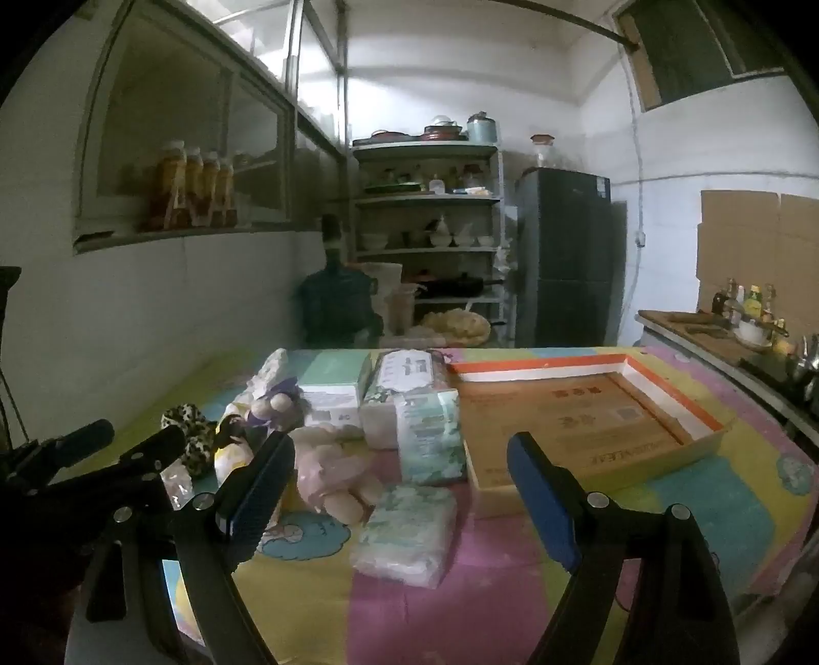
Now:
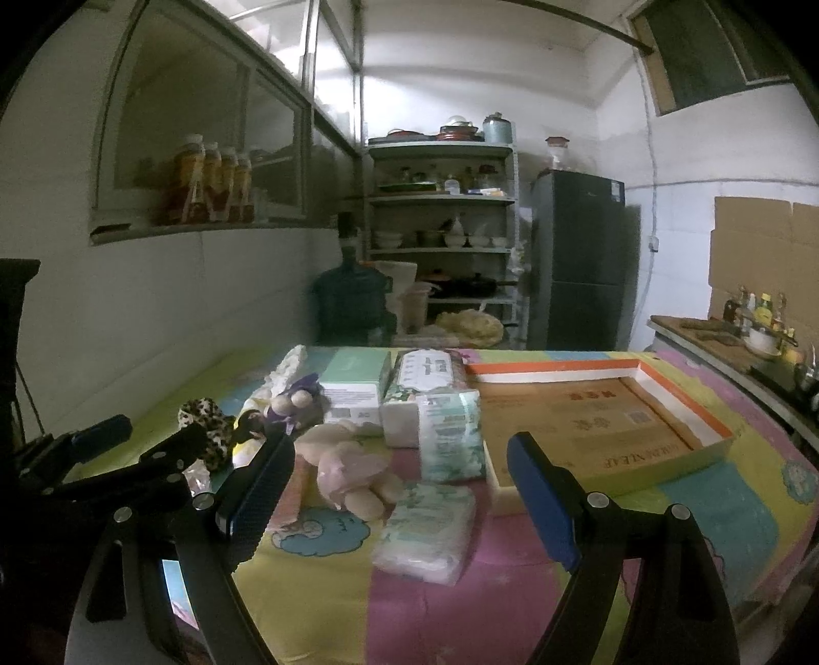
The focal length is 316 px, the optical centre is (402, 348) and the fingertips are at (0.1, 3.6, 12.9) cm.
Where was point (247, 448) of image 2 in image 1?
[228, 452]
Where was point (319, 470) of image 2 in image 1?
[299, 473]
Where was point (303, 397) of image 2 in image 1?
[282, 401]
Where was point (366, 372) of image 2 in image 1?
[346, 374]
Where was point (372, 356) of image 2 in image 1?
[353, 358]
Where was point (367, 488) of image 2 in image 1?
[346, 491]
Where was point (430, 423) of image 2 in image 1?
[408, 424]
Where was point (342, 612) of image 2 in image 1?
[324, 616]
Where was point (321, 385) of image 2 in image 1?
[301, 389]
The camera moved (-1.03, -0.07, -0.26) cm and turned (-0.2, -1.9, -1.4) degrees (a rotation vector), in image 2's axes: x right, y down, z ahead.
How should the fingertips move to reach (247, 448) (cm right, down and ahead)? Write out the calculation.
Same point in image 1: (228, 452)
Lens distortion: too large to triangulate
Depth ≈ 22.9 cm
Right of the camera ≈ -12.8 cm
Down from the camera ≈ 8.2 cm
From the fingertips = (right, down, depth) − fingertips = (-12.8, 8.2, 22.9) − (0.1, 3.6, 12.9) = (-12.9, 4.6, 10.0) cm
Between the fingers? no
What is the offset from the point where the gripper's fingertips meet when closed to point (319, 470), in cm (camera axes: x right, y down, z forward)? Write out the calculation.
Same point in image 1: (299, 473)
Lens distortion: too large to triangulate
Depth ≈ 23.4 cm
Right of the camera ≈ -6.7 cm
Down from the camera ≈ 9.7 cm
From the fingertips = (right, down, depth) − fingertips = (-6.7, 9.7, 23.4) − (0.1, 3.6, 12.9) = (-6.8, 6.1, 10.5) cm
Between the fingers? no
